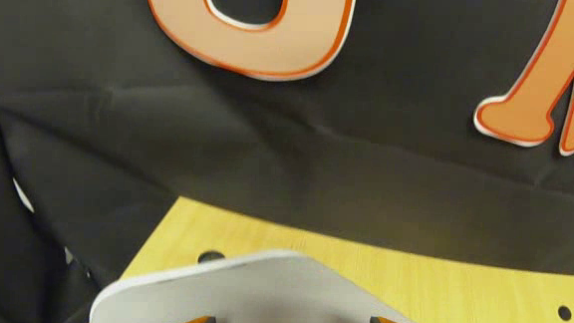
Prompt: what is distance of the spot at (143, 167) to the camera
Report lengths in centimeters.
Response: 53

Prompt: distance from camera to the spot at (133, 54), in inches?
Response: 15

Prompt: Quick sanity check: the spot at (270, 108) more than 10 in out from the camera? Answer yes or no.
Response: Yes.

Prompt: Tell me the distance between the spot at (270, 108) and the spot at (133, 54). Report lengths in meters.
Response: 0.21

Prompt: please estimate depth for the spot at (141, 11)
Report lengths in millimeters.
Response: 330

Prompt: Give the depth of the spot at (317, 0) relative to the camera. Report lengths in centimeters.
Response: 28

